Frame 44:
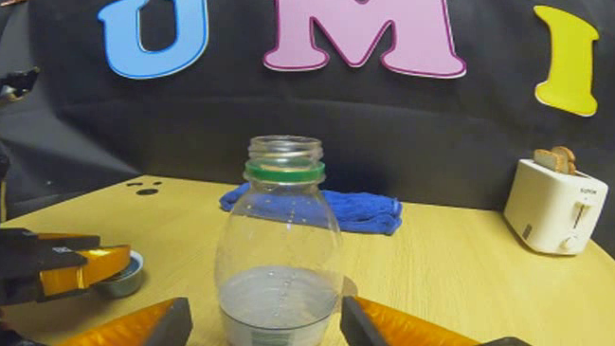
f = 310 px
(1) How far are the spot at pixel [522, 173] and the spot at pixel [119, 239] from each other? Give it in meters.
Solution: 0.788
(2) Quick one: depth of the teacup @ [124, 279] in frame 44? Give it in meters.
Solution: 0.282
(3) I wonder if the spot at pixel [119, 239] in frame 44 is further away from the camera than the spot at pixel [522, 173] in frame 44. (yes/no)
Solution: no
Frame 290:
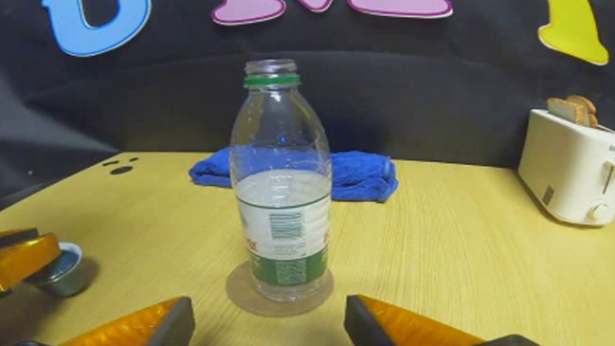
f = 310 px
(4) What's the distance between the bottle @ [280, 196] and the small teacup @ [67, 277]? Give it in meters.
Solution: 0.249
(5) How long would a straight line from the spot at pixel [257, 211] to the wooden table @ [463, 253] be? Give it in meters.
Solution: 0.250
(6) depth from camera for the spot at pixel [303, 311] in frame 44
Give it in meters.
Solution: 0.149
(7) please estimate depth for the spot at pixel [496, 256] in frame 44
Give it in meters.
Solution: 0.417
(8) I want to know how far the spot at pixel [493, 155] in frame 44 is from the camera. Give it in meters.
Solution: 0.571
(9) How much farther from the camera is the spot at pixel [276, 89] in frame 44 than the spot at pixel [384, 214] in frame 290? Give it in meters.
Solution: 0.212
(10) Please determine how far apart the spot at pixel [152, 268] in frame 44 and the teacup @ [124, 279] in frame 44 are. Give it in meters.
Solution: 0.080
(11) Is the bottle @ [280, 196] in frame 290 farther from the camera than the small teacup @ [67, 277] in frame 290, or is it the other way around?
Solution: small teacup
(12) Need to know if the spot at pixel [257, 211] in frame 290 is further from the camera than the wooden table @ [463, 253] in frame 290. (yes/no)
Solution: no
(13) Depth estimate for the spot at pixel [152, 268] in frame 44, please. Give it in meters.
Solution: 0.361
